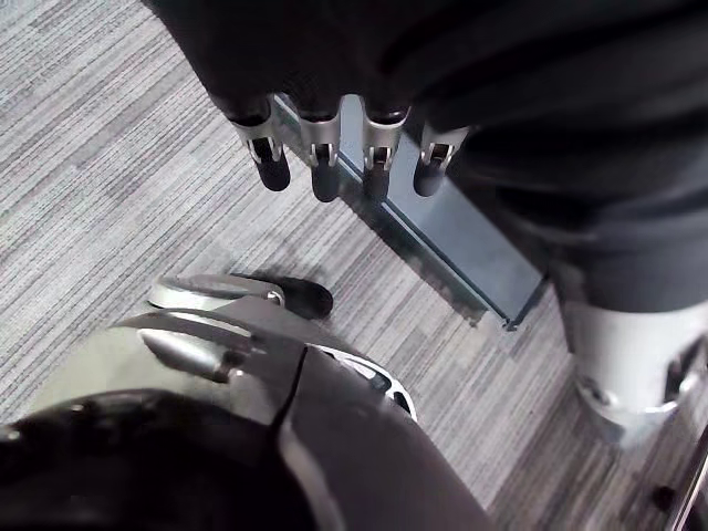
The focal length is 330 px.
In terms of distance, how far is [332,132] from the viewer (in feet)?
0.43

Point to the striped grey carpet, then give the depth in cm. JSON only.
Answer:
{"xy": [100, 199], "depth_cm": 50.8}

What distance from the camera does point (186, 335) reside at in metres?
0.15

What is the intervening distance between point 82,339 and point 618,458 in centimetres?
104.0

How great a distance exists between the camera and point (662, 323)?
7.8cm

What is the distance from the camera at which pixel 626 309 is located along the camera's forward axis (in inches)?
3.06

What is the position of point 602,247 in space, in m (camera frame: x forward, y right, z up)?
(0.068, 0.048, 0.006)

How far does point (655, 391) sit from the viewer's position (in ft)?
0.30

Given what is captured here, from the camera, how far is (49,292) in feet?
1.59

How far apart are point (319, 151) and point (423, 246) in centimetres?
37.0

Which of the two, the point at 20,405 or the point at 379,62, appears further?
the point at 20,405

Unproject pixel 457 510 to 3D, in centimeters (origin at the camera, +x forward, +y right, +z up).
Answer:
(11.8, 3.3, -8.3)

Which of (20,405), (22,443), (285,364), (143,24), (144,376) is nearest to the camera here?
(22,443)

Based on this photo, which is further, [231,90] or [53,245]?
[53,245]

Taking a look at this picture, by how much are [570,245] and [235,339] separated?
0.14m

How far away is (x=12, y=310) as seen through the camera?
18.50 inches

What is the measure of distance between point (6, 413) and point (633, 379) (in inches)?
27.67

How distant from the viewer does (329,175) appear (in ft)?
0.50
